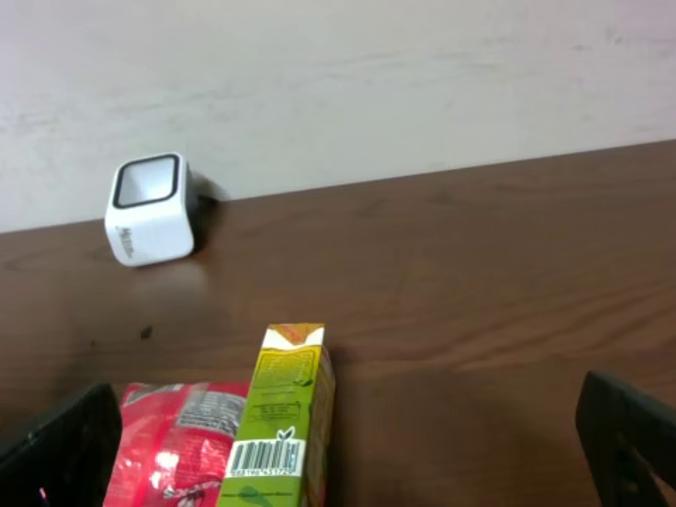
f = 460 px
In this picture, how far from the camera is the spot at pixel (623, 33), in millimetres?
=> 518mm from the camera.
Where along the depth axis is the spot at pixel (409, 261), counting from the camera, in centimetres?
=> I'd say 44.0cm.
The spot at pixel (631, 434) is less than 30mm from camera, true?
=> No
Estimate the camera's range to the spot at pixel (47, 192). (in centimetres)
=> Roughly 63.0cm from the viewpoint.
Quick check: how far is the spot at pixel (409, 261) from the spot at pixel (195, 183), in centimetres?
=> 33.3cm or so.
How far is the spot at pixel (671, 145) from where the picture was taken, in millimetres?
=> Looks like 568mm.
